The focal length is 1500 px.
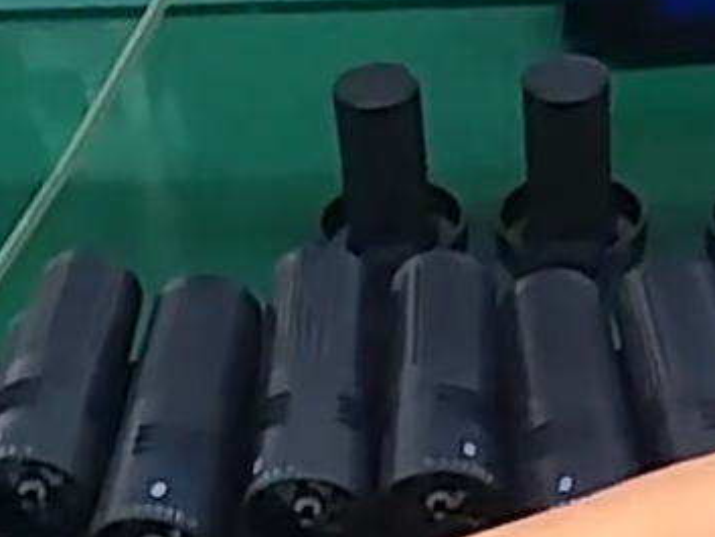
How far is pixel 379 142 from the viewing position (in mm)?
938

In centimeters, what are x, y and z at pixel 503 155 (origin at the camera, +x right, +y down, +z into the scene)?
(10.9, -8.5, 111.8)

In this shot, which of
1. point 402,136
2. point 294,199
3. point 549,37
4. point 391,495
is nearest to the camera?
point 391,495

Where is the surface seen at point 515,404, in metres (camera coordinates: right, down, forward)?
(0.070, 0.060, 0.656)

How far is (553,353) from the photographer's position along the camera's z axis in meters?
0.69

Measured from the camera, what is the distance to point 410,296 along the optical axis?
0.73 m

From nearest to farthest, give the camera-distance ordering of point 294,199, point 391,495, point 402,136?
1. point 391,495
2. point 402,136
3. point 294,199

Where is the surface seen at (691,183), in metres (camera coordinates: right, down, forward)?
(0.273, -0.070, 1.213)

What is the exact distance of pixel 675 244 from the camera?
3.333 feet

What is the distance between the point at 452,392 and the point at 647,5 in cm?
60.5

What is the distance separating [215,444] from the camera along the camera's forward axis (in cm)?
66.0

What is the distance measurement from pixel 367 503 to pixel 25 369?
0.17 meters

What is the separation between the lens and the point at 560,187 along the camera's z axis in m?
0.96

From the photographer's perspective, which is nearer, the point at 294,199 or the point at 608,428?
the point at 608,428

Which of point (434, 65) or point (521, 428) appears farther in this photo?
point (434, 65)

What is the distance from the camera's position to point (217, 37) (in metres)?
1.47

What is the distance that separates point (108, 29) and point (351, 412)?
30.30 inches

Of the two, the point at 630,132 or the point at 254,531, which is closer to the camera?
the point at 254,531

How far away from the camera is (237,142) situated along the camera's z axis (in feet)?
5.60

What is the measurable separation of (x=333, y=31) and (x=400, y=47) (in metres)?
0.06

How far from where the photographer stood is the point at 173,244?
1.11 m

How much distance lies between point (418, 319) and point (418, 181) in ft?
0.87

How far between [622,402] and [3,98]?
3.140 feet
